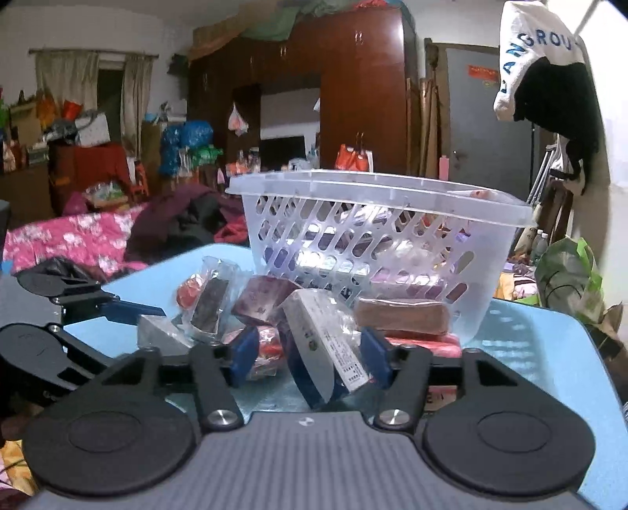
Q: Find the difference in distance from the camera, point (190,173) versus point (124,259). Tell me briefly.
A: Approximately 177cm.
Q: Tell me the distance from the viewpoint to the white-and-blue packet. Tell me briefly. If it isn't there, say n/a.
A: Approximately 12cm.
Q: How far apart, point to point, are point (461,40) and point (445,179)? Answer in a sentence.
A: They're about 148cm apart.
